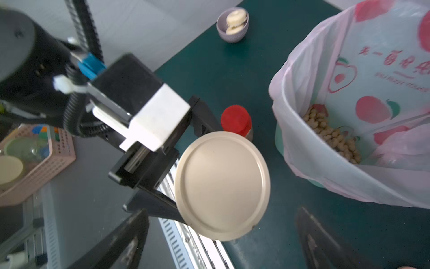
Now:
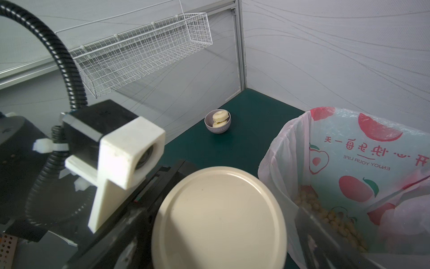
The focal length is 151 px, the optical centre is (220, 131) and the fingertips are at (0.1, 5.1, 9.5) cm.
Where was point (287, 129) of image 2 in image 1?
[316, 33]
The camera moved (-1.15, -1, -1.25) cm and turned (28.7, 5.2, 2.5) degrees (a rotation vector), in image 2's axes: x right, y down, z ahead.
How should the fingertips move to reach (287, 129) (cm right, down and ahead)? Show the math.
In image 1: (316, 33)
Lens distortion: small, but non-square pixels can throw off triangulation
Estimated depth ≈ 27.5 cm
Right of the camera = (x - centre x) * depth / focal length = (287 - 220) * 27.5 / 151 = 12.2 cm
Down from the camera = (y - centre y) * depth / focal length = (129 - 131) * 27.5 / 151 = -0.4 cm
Offset = (right, down, depth) - fingertips = (12.2, -0.4, 27.5) - (0.1, 5.1, 9.5) = (12.1, -5.5, 18.0) cm
Would closing now pinch that exact spot? no
